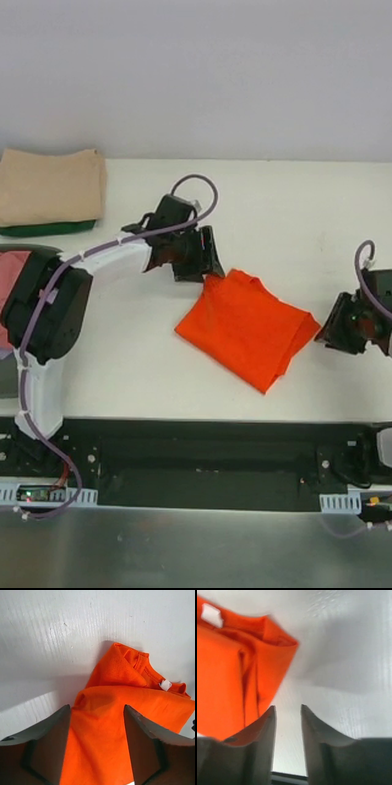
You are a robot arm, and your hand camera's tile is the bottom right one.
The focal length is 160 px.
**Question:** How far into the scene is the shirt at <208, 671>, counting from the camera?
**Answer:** Roughly 164 millimetres.

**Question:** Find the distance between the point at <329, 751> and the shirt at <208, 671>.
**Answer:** Around 161 millimetres, point to point.

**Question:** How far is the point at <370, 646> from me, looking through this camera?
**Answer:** Roughly 138 millimetres.

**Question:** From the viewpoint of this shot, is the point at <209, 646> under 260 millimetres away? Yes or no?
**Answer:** Yes

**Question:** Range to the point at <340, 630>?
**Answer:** Depth: 141 millimetres.

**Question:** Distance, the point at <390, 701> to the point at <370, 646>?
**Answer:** Best guess: 57 millimetres.

